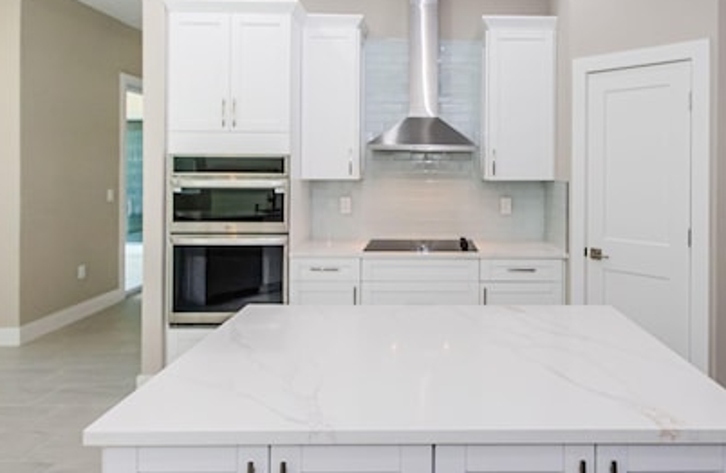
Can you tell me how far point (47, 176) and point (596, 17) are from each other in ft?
15.3

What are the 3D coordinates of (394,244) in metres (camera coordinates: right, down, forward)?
(0.23, 0.06, 4.36)

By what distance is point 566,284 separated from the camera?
3.85 m

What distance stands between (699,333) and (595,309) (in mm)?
1339

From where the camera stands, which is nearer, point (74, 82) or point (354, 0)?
point (354, 0)

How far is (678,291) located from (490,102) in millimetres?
1711

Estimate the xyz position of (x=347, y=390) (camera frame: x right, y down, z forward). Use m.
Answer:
(-0.03, 0.34, 1.41)

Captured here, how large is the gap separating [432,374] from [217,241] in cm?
270

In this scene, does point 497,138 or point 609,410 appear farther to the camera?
point 497,138

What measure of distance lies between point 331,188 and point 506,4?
1.86 meters

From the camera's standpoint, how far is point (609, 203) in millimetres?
3599

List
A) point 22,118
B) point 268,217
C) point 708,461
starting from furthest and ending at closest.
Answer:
1. point 22,118
2. point 268,217
3. point 708,461

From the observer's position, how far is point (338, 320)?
2.13 m

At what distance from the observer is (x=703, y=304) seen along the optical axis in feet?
10.3

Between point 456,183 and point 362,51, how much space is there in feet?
3.77

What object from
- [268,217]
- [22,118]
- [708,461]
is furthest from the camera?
[22,118]

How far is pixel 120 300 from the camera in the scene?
709 cm

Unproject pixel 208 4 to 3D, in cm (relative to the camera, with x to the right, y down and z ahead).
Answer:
(-92, -141, 395)

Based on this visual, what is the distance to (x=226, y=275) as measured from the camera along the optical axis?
401 cm

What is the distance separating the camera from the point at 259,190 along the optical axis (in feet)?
13.1

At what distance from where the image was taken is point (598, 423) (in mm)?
1177

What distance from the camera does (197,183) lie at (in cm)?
398

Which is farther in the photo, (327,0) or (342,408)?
(327,0)
